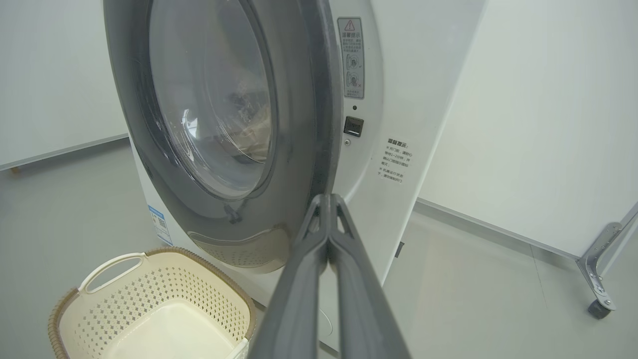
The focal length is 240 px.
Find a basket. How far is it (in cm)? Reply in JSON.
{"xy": [171, 307], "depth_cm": 53.5}
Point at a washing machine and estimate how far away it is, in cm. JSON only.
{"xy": [286, 92], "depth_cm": 18.6}
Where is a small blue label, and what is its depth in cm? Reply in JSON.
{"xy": [156, 215], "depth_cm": 60.3}
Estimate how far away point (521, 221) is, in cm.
81.5
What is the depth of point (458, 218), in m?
1.019
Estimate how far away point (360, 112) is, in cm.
28.2
